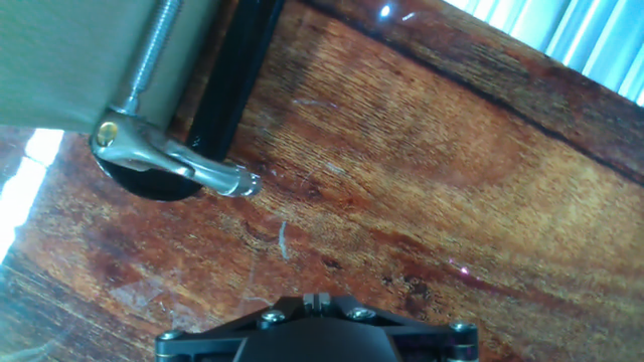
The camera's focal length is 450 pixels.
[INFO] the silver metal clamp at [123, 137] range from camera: 9.6 inches
